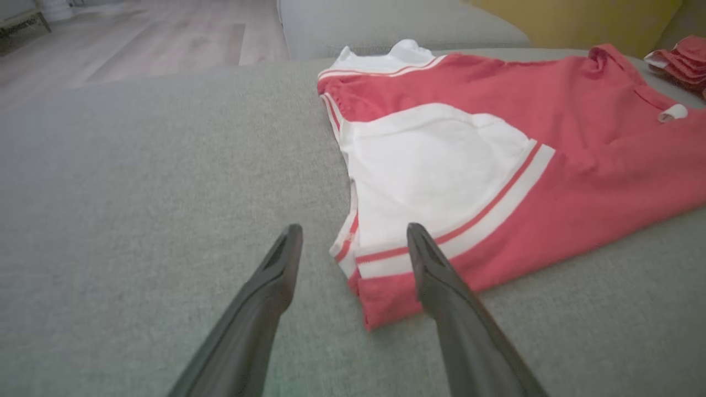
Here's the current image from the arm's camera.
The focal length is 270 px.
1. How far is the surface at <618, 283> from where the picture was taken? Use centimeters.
I'd say 13.6 centimeters.
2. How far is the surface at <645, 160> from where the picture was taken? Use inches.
Roughly 7.3 inches.
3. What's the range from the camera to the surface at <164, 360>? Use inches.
The surface at <164, 360> sits about 4.2 inches away.
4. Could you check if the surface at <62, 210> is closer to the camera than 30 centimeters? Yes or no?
yes
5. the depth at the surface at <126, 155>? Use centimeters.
19.9 centimeters, roughly.
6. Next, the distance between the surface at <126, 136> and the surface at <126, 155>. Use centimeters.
It's about 3.1 centimeters.
